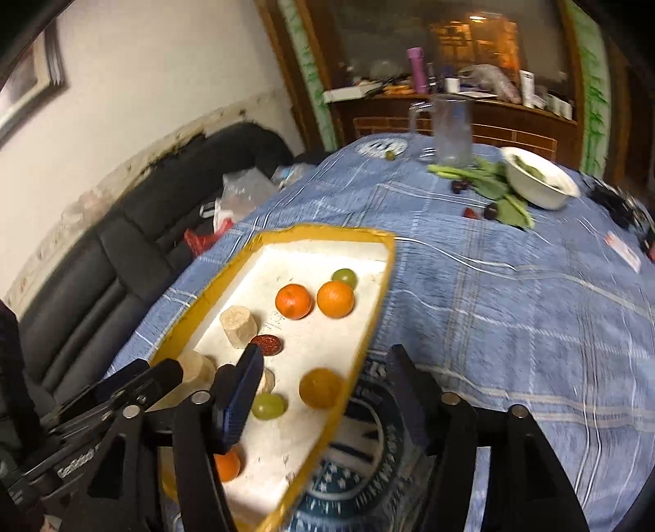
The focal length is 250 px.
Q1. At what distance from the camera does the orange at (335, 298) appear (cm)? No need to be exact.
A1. about 22 cm

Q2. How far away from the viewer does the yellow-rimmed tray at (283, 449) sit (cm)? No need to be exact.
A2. about 16 cm

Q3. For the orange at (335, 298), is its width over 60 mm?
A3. no

